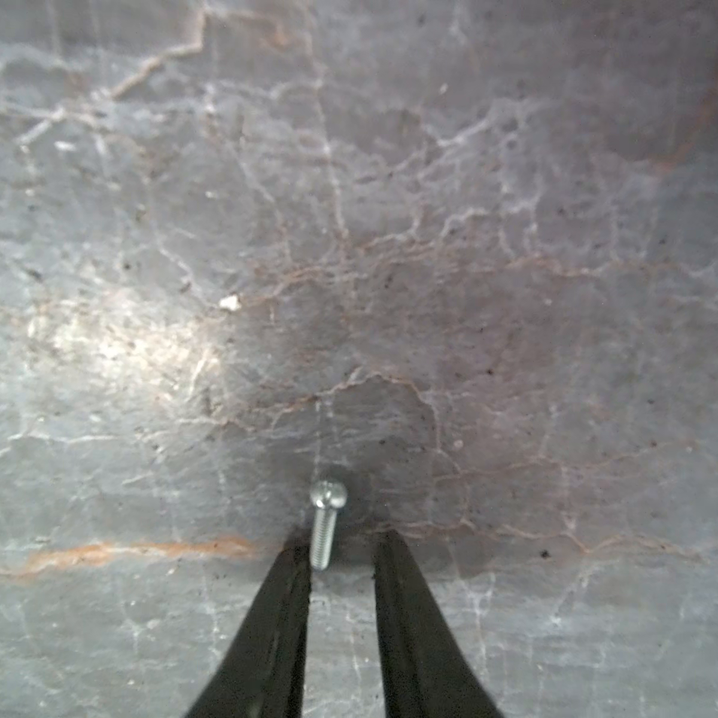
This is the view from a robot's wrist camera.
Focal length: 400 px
Query: vertical gripper-frame offset to the stubby screw at column 329, row 492? A rough figure will do.
Result: up: 2 cm
Query: Range to the stubby screw at column 329, row 492? A rough figure will do.
Result: around 9 cm
